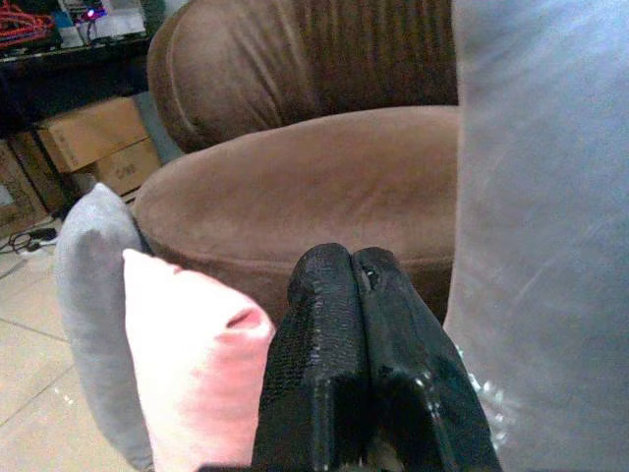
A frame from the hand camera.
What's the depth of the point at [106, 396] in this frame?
Looks like 0.573 metres.
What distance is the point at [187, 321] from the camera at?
Roughly 0.358 metres from the viewpoint.
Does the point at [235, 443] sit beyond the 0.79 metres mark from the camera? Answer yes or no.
No
